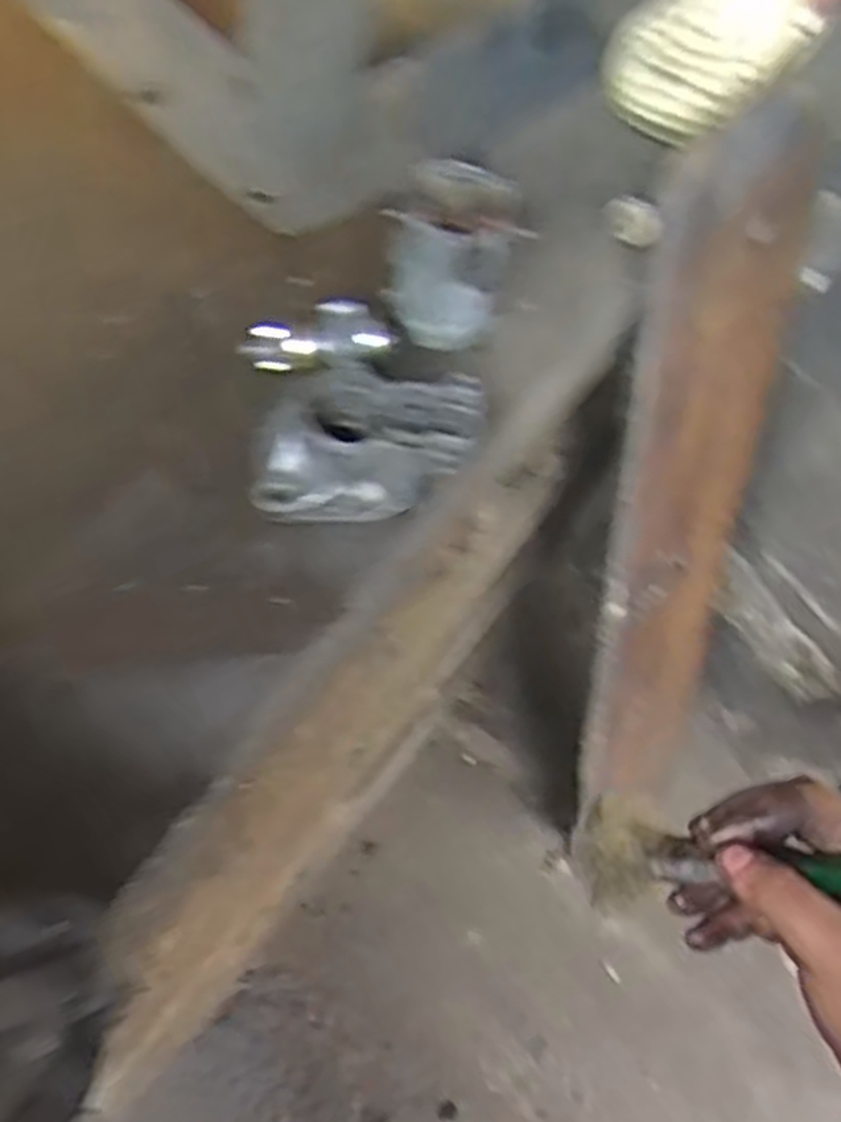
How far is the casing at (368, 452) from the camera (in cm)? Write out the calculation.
Endpoints: (254, 441), (478, 441)
Real span ≈ 14.8 cm
Span in the image = 478 − 254 = 224 px
Focal length ≈ 980 px
Distance from the camera = focal length × real span ÷ span in the image = 980 × 14.8 ÷ 224 = 64.8 cm
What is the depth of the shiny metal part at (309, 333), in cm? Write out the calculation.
Endpoints: (238, 352), (392, 325)
Real span ≈ 11.0 cm
Span in the image = √((392 − 238)² + (352 − 325)²) = 156 px
Distance from the camera = focal length × real span ÷ span in the image = 980 × 11.0 ÷ 156 = 69.1 cm
